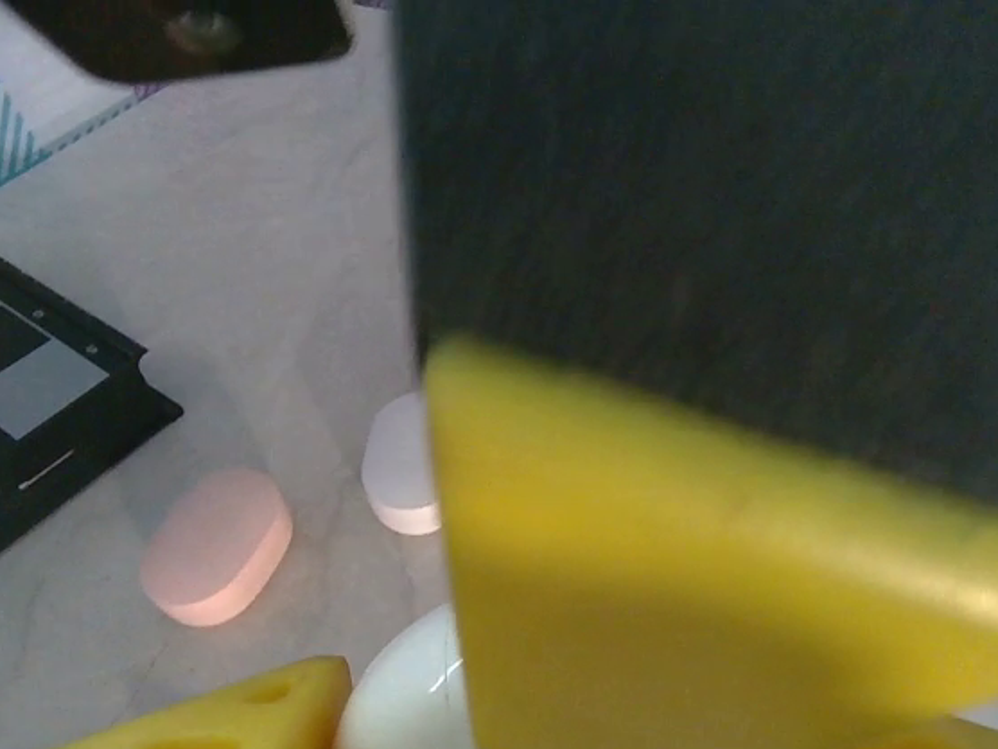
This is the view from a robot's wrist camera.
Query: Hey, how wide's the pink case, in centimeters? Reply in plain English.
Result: From the image, the width of the pink case is estimated at 4.5 centimetres.
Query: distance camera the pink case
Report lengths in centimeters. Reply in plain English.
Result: In camera coordinates, the pink case has a depth of 25.2 centimetres.
